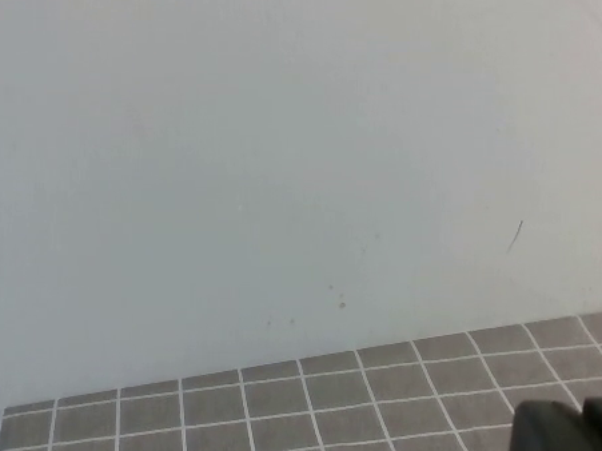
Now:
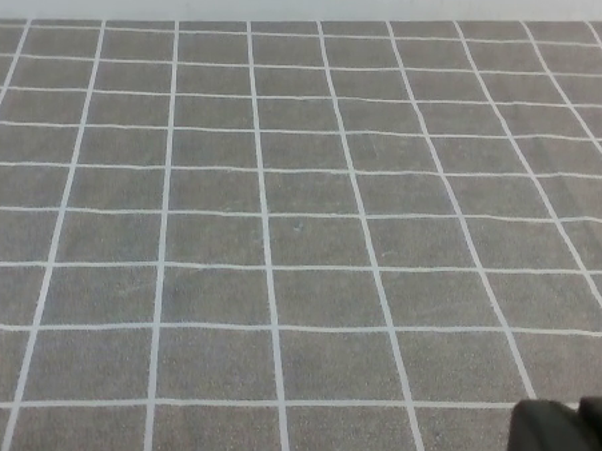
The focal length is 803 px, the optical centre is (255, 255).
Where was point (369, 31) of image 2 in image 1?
[341, 364]
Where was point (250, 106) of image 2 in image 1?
out of view
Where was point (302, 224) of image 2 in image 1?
out of view
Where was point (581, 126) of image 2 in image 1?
hidden
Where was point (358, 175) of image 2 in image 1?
out of view
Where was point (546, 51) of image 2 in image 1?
[492, 363]
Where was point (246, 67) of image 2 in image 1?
[243, 422]
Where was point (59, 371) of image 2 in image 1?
out of view
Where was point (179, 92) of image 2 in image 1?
out of view
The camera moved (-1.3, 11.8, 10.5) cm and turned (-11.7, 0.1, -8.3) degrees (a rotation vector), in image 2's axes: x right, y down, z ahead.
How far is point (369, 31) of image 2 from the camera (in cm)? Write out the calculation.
Match in image 1: (341, 364)
Lens distortion: small
Corrected for the turn = (341, 364) rotated by (11.7, -0.1, 8.3) degrees = (334, 211)
Parallax in y = 211 − 31 = 180 px
Pixels from centre = 211 − 255 = -44 px
Depth = (focal length × move down − pixels from centre × move ahead) ÷ parallax = (803 × 11.8 − (-44) × 10.5) ÷ 180 = (9475.4 − (-462)) ÷ 180 = 9937.4 ÷ 180 = 55.2 cm
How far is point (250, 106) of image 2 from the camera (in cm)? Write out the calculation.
Match in image 1: out of view, so can't triangulate
Depth ≈ 47.9 cm
